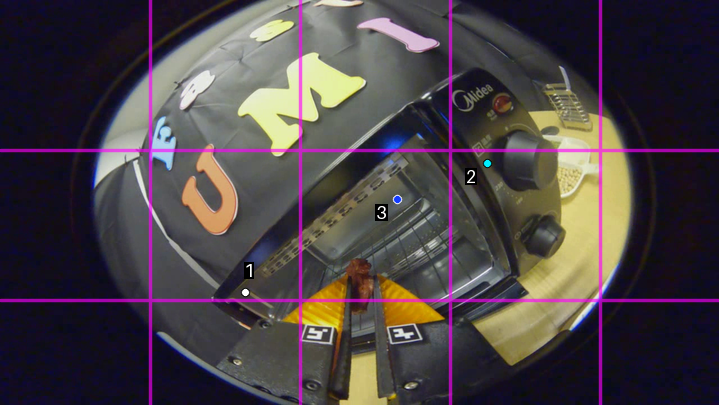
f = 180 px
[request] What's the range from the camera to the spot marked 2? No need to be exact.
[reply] 3 inches
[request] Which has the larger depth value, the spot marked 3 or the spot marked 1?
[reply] The spot marked 3
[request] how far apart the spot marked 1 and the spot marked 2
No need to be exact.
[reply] 10 inches
